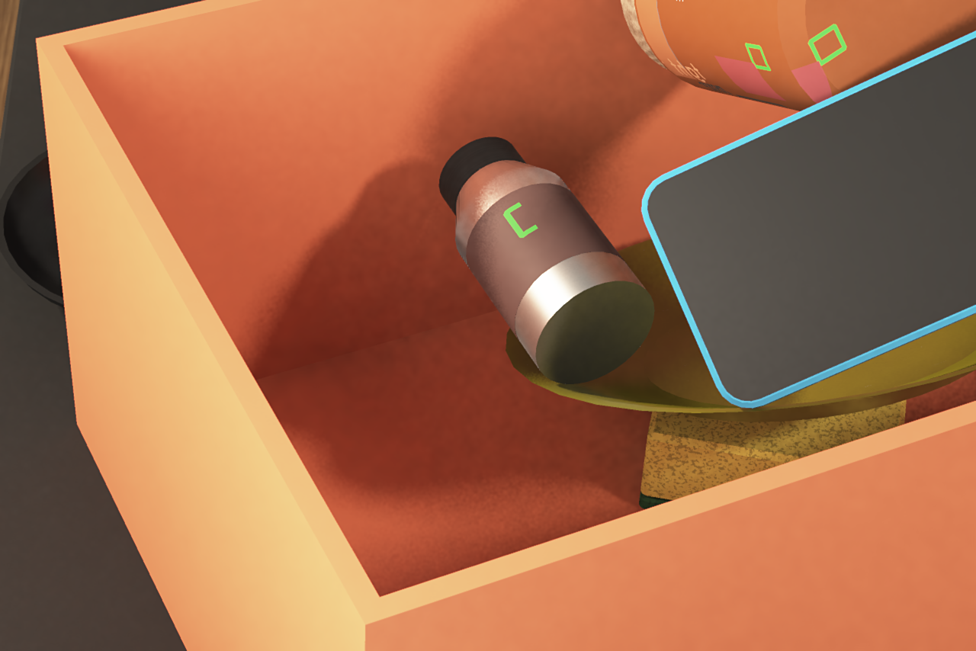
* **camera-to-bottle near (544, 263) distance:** 73.2 centimeters
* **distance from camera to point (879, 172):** 67.7 centimeters
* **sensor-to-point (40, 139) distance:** 96.0 centimeters
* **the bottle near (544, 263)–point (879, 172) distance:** 11.4 centimeters
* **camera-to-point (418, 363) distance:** 86.5 centimeters
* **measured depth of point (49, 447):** 82.9 centimeters
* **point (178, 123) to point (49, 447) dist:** 14.0 centimeters
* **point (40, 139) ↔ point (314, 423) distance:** 20.6 centimeters
